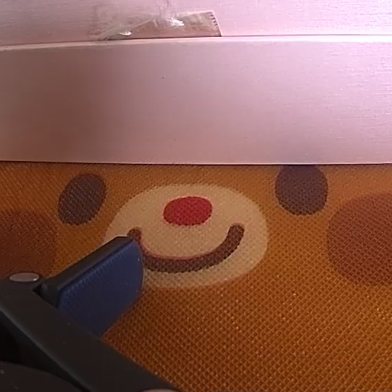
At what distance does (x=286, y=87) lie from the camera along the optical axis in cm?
16.2

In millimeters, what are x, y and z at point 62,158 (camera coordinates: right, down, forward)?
(-51, -13, 201)

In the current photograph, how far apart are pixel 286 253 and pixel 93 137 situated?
79mm

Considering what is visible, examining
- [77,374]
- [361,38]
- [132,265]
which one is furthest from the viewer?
[361,38]

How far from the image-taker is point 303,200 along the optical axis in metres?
0.17

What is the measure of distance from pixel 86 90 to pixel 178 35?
39 mm

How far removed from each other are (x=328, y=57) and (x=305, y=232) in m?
0.05

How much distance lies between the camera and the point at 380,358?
131mm

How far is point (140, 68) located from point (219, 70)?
1.00 inches

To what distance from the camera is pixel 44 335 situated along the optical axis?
76mm

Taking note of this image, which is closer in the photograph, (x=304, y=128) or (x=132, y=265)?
(x=132, y=265)

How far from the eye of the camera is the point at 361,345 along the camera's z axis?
13.6 centimetres

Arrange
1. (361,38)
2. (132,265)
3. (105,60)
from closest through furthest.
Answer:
(132,265) → (361,38) → (105,60)

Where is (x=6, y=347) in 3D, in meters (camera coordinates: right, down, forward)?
(-0.032, 0.026, 0.084)

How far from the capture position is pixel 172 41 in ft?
0.52

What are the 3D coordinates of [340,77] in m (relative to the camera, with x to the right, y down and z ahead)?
(0.043, -0.035, 0.155)

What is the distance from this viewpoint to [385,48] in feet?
0.48

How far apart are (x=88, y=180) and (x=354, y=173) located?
0.10m

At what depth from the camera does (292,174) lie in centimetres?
18.2

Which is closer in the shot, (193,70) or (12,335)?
(12,335)

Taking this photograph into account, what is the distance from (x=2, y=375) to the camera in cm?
6.6
